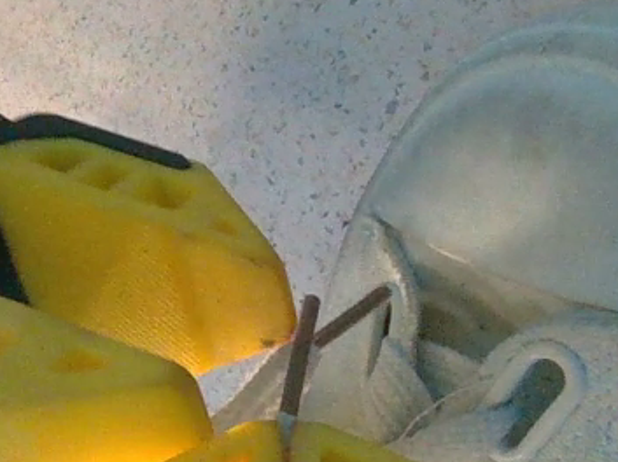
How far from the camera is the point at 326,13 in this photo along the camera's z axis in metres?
0.225

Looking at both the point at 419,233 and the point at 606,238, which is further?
the point at 419,233

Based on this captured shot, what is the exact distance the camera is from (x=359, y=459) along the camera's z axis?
0.262ft

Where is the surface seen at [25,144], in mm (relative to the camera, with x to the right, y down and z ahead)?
(-56, -17, 131)

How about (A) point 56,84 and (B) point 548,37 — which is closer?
(B) point 548,37

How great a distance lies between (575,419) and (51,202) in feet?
0.314

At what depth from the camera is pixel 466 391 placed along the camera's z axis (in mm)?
128

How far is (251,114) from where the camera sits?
0.253 meters

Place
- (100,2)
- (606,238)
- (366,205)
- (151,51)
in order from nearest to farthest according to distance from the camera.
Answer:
(606,238), (366,205), (151,51), (100,2)

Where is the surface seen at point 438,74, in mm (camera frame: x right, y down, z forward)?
(36, -44, 194)

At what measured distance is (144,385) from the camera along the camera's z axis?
0.079m

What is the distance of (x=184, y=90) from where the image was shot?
285mm

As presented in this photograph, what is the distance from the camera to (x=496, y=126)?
12.4 centimetres

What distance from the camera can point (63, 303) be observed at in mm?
130

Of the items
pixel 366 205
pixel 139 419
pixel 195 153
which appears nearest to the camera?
pixel 139 419

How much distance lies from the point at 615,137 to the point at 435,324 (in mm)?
49

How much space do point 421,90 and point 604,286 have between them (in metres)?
0.102

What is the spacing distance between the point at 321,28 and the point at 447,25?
5.1 centimetres

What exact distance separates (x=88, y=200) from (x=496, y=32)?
11.7 cm

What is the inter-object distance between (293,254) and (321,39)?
0.073m

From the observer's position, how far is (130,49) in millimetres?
318

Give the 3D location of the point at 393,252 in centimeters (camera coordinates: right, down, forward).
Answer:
(1.7, 0.4, 14.5)

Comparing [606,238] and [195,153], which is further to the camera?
[195,153]
